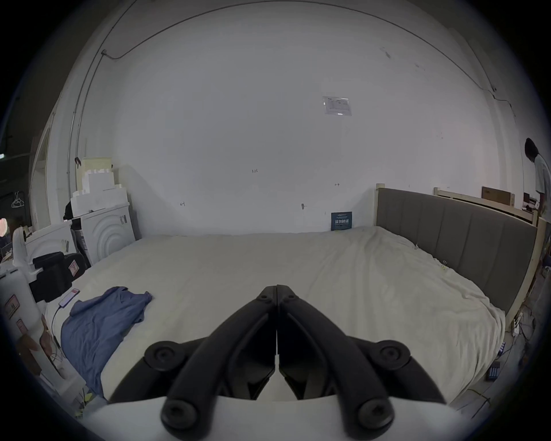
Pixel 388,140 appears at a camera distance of 1042 mm.
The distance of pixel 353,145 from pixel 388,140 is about 357 mm.
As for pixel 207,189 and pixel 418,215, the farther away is pixel 207,189.
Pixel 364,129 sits 1040 mm from the camera.
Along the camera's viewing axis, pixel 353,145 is 1078 mm out.
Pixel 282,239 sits 1037 mm from the camera.
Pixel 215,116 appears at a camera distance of 1054 mm.
